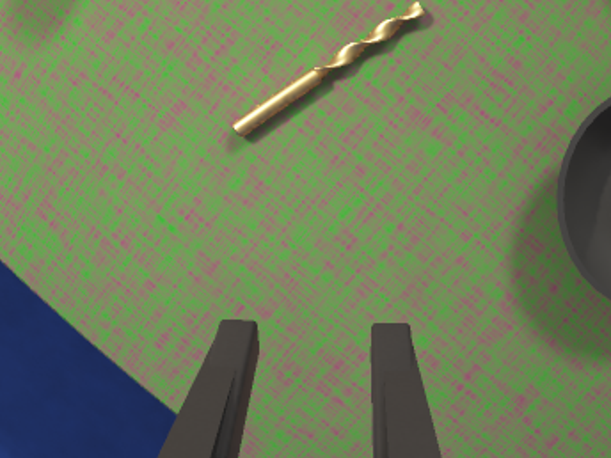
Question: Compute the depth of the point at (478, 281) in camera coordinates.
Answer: The camera is 10.8 inches from the point at (478, 281).

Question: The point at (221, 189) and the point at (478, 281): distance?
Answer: Around 4.8 inches, point to point.

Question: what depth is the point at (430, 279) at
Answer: Estimated at 10.9 inches.

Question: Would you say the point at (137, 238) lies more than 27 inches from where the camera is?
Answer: no

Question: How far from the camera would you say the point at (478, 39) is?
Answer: It's roughly 10.3 inches from the lens.

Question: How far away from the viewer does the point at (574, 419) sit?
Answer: It's 11.0 inches away.

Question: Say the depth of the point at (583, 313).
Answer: The camera is 10.7 inches from the point at (583, 313).

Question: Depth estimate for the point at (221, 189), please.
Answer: 11.1 inches.

